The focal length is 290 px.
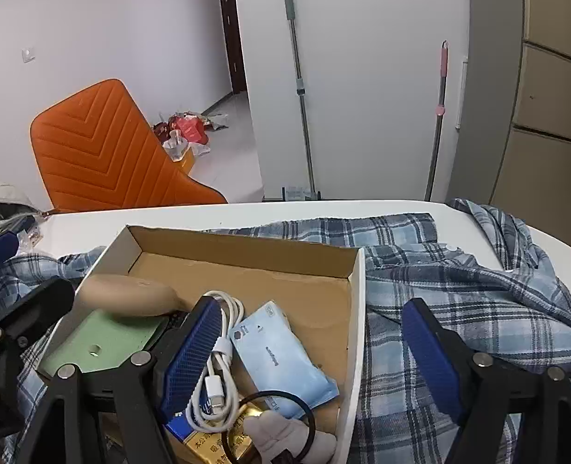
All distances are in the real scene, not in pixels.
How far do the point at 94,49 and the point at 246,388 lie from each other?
2319 mm

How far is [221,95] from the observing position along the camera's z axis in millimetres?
3448

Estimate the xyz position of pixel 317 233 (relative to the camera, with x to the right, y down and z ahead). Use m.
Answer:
(0.033, 0.002, 0.296)

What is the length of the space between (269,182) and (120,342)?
1.342 meters

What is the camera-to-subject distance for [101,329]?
189 millimetres

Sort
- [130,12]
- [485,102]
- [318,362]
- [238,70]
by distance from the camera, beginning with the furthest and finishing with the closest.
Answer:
[238,70], [130,12], [485,102], [318,362]

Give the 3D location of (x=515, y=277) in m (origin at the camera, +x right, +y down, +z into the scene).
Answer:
(0.179, 0.038, 0.169)

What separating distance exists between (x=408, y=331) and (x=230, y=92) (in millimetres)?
4220

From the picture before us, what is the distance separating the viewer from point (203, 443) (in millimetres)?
135

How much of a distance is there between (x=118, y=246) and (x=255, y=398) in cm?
20.4

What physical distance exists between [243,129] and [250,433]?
2.747 meters

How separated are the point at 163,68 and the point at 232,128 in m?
0.960

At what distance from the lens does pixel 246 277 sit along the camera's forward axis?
0.255 metres

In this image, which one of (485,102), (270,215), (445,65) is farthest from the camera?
(485,102)

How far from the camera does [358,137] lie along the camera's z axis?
1207mm

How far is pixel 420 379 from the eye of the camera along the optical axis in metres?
0.169

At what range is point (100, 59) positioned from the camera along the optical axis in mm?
1490

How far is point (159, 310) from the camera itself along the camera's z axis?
7.57 inches

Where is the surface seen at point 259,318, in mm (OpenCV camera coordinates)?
(-19, 59, 190)

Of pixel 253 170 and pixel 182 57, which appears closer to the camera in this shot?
pixel 253 170

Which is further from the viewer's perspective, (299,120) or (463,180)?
(299,120)

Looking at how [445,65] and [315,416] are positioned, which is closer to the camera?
[315,416]

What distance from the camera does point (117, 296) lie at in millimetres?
185
